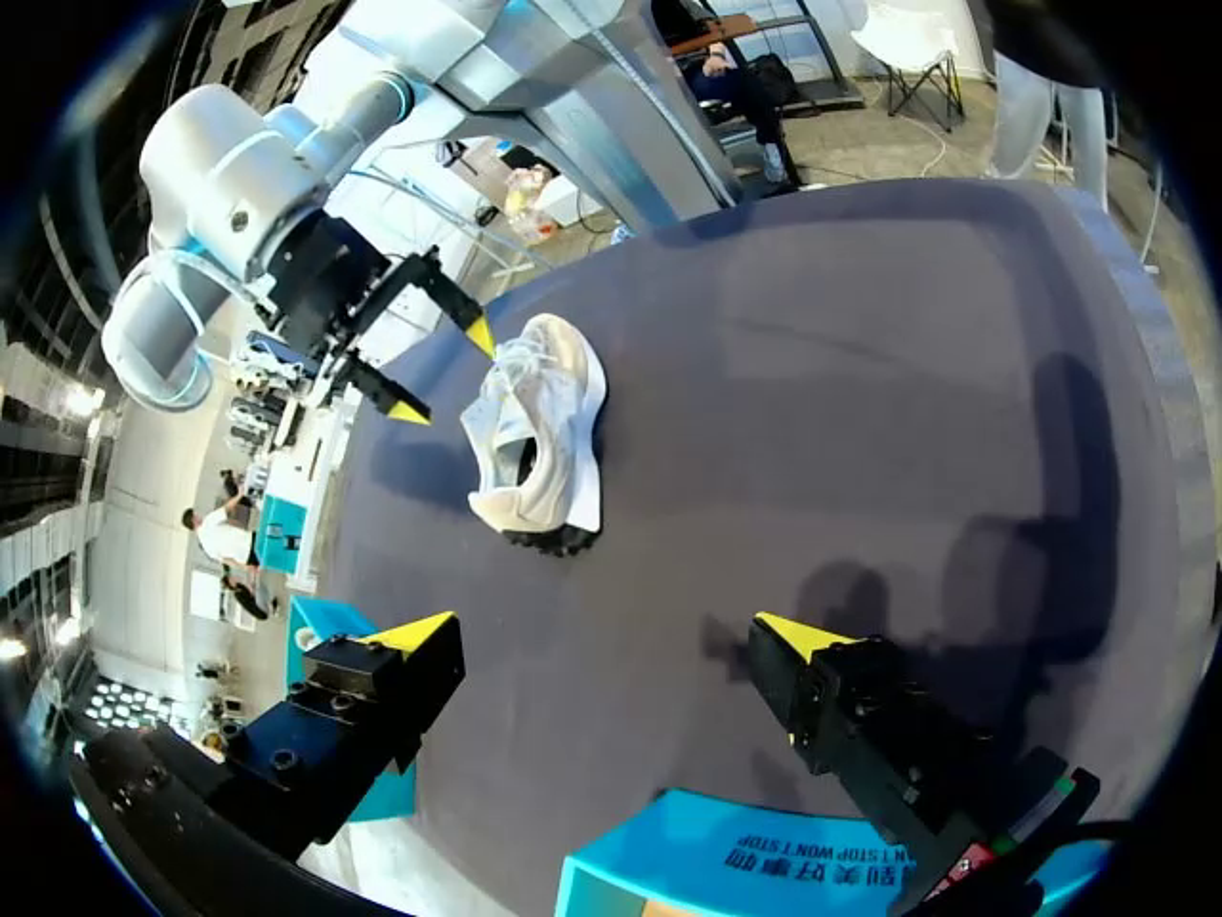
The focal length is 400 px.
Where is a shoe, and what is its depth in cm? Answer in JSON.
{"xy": [527, 425], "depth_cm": 37.9}
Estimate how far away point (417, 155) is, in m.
2.267
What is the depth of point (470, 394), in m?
0.626
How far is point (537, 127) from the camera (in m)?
0.604
